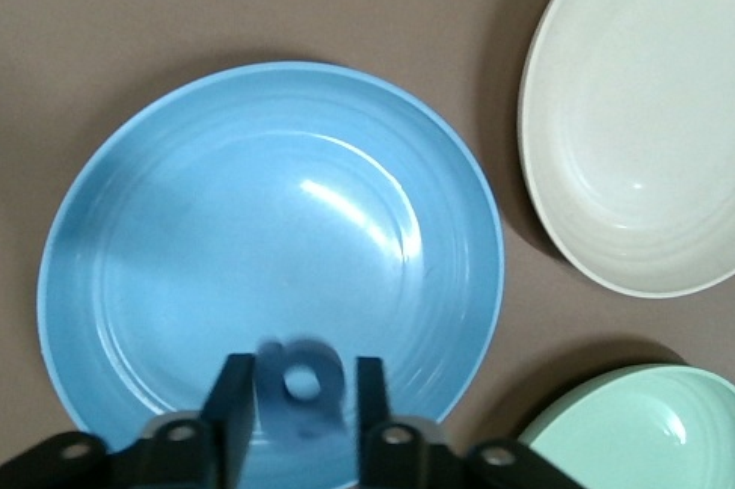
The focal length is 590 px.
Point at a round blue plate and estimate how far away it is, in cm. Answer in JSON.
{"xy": [287, 201], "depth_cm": 25.5}
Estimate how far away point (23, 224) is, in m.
0.23
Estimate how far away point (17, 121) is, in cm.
22.5
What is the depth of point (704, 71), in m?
0.31
